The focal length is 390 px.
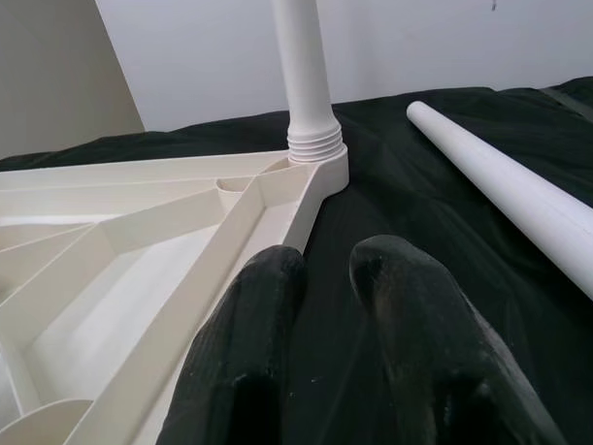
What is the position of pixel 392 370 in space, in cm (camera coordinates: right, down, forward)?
(1.8, 2.7, 7.3)

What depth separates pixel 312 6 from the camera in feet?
0.930

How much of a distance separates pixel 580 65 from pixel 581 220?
1.173ft

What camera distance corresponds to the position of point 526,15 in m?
0.426

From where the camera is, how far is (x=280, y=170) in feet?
1.003

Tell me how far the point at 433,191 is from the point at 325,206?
84mm

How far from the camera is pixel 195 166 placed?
33.9 cm

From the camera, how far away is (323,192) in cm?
31.1

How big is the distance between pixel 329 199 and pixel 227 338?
0.871 feet

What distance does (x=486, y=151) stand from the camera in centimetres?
26.9

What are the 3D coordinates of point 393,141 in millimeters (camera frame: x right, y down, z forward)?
(99, -83, 400)

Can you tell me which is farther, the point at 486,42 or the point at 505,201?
the point at 486,42

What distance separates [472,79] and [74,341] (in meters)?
0.482

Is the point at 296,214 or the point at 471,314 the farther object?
the point at 296,214

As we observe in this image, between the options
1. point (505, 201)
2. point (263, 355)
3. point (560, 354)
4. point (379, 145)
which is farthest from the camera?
point (379, 145)

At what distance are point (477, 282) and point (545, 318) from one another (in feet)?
0.115

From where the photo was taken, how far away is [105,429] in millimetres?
142

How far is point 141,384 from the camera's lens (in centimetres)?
16.4

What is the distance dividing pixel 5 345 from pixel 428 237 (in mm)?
254

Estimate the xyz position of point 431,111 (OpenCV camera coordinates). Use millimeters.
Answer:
(134, -111, 388)

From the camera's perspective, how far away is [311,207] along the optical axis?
287 mm

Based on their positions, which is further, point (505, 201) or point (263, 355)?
point (505, 201)

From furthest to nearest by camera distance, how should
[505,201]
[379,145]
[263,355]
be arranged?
[379,145] > [505,201] > [263,355]
